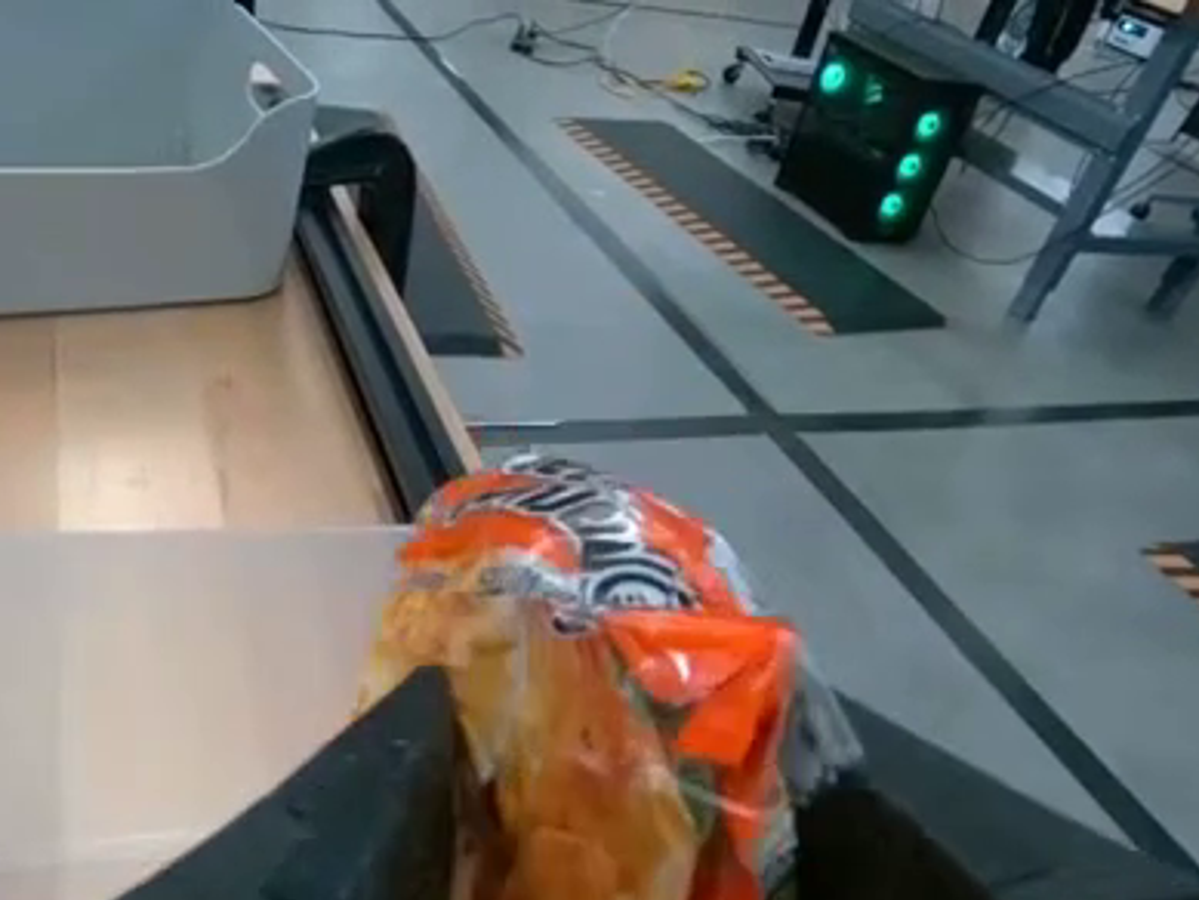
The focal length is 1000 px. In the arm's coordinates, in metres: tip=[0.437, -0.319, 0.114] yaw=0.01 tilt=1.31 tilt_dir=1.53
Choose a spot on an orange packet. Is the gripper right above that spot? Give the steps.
Orange packet: pixel (602, 725)
Going straight down, the gripper lands at: (574, 722)
Error right in the picture ≈ -0.004 m
Error up in the picture ≈ -0.019 m
Picture right, in the arm's axes = (cos(yaw), sin(yaw)) = (cos(0.01), sin(0.01)) = (1.000, 0.010)
Picture up, in the arm's axes = (-sin(yaw), cos(yaw)) = (-0.010, 1.000)
Move = error right · picture right + error up · picture up = -0.004 · (1.000, 0.010) + (-0.019) · (-0.010, 1.000) = (-0.004, -0.019) m
Target = tip + move = (0.437, -0.319) + (-0.004, -0.019) = (0.433, -0.338) m
Distance to move = √((-0.004)² + (-0.019)²) = 0.019 m
Lined up (within 0.02 m)? 0.019 < 0.02, so yes
